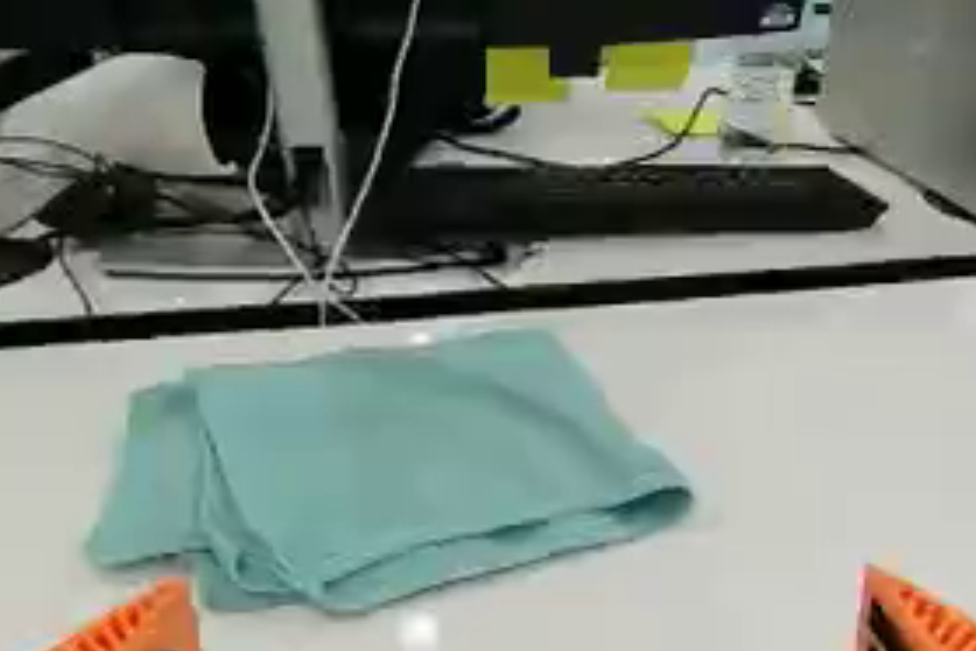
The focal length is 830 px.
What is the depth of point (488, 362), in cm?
50.2
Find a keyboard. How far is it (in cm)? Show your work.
Pixel: (435, 204)
Endpoints: (372, 206), (868, 192)
Size in the image = √((868 − 372)² + (206 − 192)²) = 496 px
Physical size ≈ 41.6 cm
Distance = focal length × physical size / size in the image = 830 × 41.6 / 496 = 69.6 cm
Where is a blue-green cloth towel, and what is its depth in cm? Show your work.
Pixel: (341, 484)
Endpoints: (101, 513), (639, 444)
Size in the image = √((639 − 101)² + (513 − 444)²) = 542 px
Physical size ≈ 27.6 cm
Distance = focal length × physical size / size in the image = 830 × 27.6 / 542 = 42.3 cm
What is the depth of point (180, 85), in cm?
69.2
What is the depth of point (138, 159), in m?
0.72
